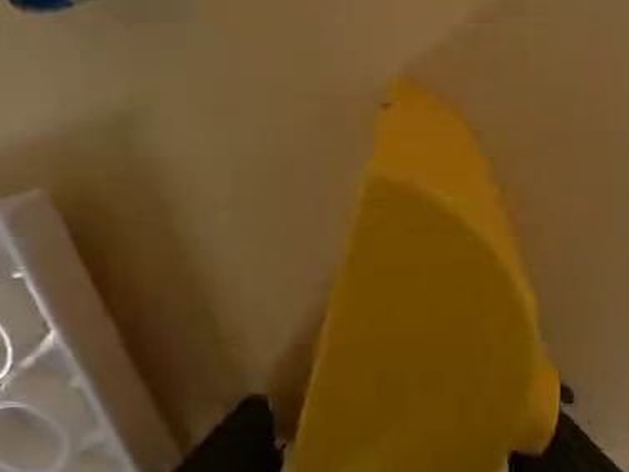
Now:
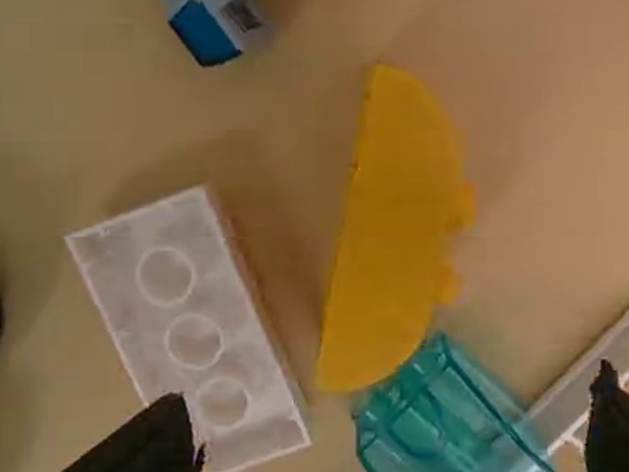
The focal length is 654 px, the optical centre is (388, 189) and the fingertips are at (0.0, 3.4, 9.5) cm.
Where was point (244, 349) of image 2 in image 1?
[92, 465]
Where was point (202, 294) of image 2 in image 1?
[29, 379]
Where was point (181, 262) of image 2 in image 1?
out of view
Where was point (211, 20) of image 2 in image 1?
out of view
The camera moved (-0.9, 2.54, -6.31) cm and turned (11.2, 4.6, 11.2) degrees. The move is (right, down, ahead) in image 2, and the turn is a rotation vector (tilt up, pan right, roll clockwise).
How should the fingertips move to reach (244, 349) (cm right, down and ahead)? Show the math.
In image 1: (92, 465)
Lens distortion: small
Without the rotation = (92, 465) rotated by (-11.2, -4.6, -11.2) degrees = (68, 717)
Shift in y = 717 − 349 = 368 px
Pixels from centre = 717 − 189 = 528 px
Depth = (focal length × move down − pixels from centre × move ahead) / shift = (654 × 2.54 − 528 × (-6.31)) / 368 = (1661.16 − (-3331.68)) / 368 = 4992.84 / 368 = 13.6 cm
Right of the camera = (x − centre x) × depth / focal length = (244 − 388) × 13.6 / 654 = -3.0 cm
Down from the camera = (y − centre y) × depth / focal length = (349 − 189) × 13.6 / 654 = 3.3 cm
Offset = (right, down, depth) − fingertips = (-3.0, 3.3, 13.6) − (0.0, 3.4, 9.5) = (-3.0, -0.1, 4.1) cm
Is that point where the fingertips would close? no
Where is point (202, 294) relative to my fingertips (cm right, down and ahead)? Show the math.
In image 1: (29, 379)
Lens distortion: small
Without the rotation = (29, 379) rotated by (-11.2, -4.6, -11.2) degrees = (-17, 626)
Shift in y = 626 − 294 = 332 px
Pixels from centre = 626 − 189 = 437 px
Depth = (focal length × move down − pixels from centre × move ahead) / shift = (654 × 2.54 − 437 × (-6.31)) / 332 = (1661.16 − (-2757.47)) / 332 = 4418.63 / 332 = 13.3 cm
Right of the camera = (x − centre x) × depth / focal length = (202 − 388) × 13.3 / 654 = -3.8 cm
Down from the camera = (y − centre y) × depth / focal length = (294 − 189) × 13.3 / 654 = 2.1 cm
Offset = (right, down, depth) − fingertips = (-3.8, 2.1, 13.3) − (0.0, 3.4, 9.5) = (-3.8, -1.3, 3.8) cm
Is that point where the fingertips would close? no
